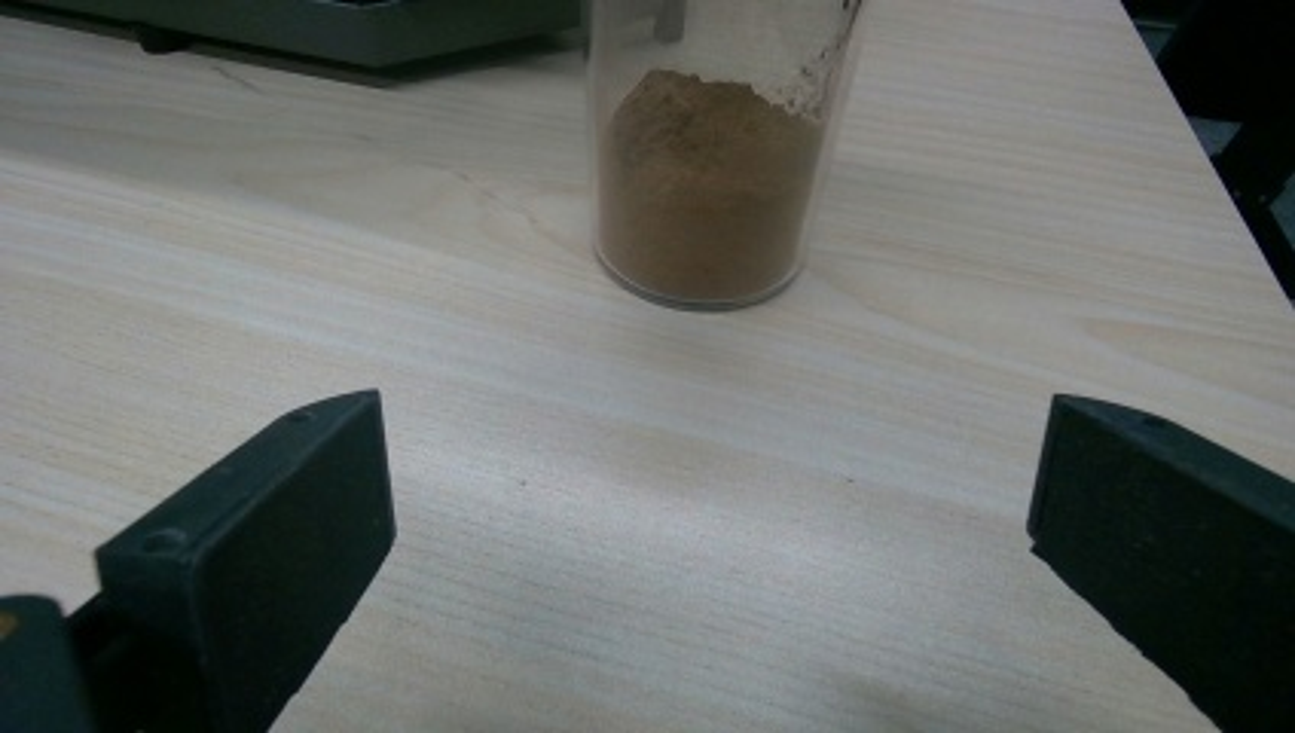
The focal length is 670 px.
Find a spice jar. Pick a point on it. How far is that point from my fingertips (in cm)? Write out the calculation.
Where the fingertips would meet: pixel (699, 405), depth ≈ 11.2 cm
Spice jar: pixel (713, 166), depth ≈ 14.8 cm
Forward = object depth - fingertip depth = 14.8 - 11.2 = 3.6 cm
Right of the fingertips ≈ 0.6 cm
Down from the fingertips ≈ -5.1 cm
Total distance = sqrt(forward^2 + right^2 + down^2) = sqrt(3.6^2 + 0.6^2 + (-5.1)^2) = 6.3 cm
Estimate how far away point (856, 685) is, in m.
0.112
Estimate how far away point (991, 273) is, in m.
0.189
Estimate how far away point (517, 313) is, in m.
0.170
